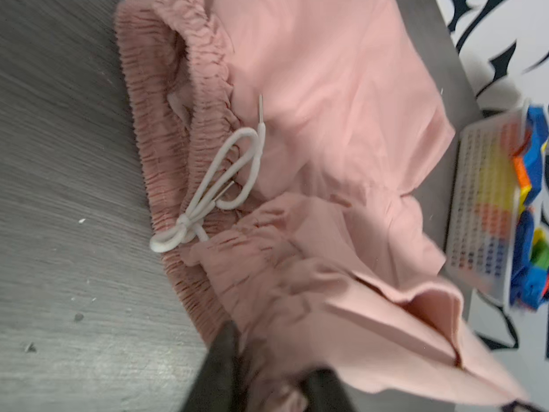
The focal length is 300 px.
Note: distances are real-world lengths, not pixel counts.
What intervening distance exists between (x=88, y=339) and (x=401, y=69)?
1.266ft

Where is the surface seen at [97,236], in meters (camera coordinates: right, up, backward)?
(-0.106, -0.017, -0.175)

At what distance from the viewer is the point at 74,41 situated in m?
0.15

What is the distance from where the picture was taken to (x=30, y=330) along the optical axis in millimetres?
159

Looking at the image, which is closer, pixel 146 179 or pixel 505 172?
pixel 146 179

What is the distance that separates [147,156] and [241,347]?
0.438 ft

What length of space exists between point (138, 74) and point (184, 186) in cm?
7.1

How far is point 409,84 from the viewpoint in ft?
1.20

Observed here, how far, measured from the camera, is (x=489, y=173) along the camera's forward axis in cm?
54.4

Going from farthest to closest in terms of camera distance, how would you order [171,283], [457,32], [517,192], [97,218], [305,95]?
[457,32], [517,192], [305,95], [171,283], [97,218]

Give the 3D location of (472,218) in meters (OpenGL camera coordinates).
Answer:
(0.354, -0.018, -0.556)

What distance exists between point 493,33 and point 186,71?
64.0 cm

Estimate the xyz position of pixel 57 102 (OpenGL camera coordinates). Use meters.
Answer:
(-0.119, 0.053, -0.152)

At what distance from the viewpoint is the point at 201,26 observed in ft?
0.53

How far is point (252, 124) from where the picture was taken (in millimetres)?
211

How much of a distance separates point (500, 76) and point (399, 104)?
45.8 centimetres

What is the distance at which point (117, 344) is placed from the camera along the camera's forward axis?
0.19 metres

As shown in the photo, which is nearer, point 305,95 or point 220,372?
point 220,372

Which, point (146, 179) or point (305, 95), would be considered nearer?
point (146, 179)

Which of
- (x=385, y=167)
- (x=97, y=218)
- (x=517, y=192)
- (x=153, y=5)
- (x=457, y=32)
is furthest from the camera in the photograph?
(x=457, y=32)

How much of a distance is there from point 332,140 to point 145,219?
0.587ft

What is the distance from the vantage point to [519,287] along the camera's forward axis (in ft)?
1.66

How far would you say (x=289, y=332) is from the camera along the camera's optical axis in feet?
0.28
